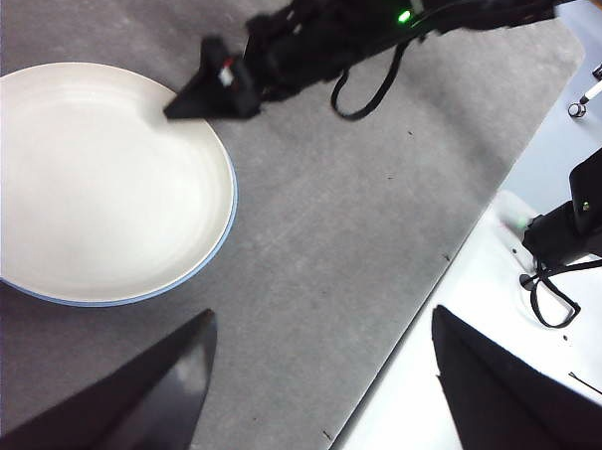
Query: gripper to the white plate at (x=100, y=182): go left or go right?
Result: Going by the photo, left.
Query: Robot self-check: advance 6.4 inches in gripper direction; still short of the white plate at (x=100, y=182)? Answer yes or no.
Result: Yes
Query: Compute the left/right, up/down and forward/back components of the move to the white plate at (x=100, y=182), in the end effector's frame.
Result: Shift 6.8 inches to the left, 1.2 inches down and 9.0 inches forward.
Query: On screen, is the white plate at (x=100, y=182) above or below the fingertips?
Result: In the image, the white plate at (x=100, y=182) is above the fingertips.
